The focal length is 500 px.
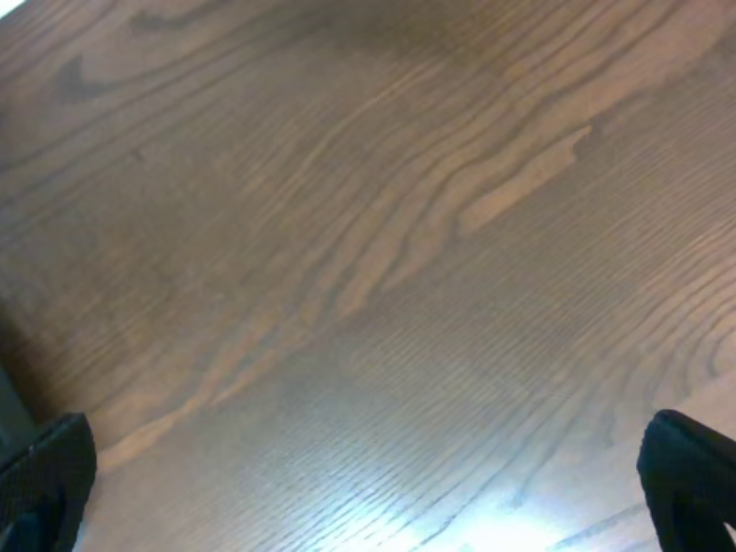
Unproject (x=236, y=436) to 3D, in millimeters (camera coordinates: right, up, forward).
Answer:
(-97, -118, 368)

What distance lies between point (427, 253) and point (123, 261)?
23.0 centimetres

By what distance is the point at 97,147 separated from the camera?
0.39 meters

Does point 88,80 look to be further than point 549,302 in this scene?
Yes

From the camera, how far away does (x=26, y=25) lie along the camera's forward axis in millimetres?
394

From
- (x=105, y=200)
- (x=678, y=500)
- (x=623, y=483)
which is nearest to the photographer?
(x=678, y=500)

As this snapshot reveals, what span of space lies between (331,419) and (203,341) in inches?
4.41

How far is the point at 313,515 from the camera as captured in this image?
0.36 meters

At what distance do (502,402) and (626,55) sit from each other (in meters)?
0.27

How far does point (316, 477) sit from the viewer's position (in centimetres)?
36.2

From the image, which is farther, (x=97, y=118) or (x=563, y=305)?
(x=97, y=118)

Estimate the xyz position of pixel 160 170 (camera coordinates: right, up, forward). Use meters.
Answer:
(-0.159, 0.080, 0.380)

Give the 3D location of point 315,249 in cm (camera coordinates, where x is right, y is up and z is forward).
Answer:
(-3.9, 2.0, 36.8)

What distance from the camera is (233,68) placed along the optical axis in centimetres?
37.8

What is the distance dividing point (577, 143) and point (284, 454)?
0.31m

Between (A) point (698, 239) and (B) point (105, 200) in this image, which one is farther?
(B) point (105, 200)

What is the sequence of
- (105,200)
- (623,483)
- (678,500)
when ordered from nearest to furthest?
1. (678,500)
2. (623,483)
3. (105,200)

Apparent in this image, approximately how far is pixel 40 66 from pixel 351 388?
35.1 centimetres

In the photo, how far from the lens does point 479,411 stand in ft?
1.16

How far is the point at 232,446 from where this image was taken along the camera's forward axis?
368 mm

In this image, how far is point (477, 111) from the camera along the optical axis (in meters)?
0.36

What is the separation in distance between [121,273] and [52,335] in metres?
0.07

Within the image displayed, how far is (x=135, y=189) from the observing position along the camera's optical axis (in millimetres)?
381
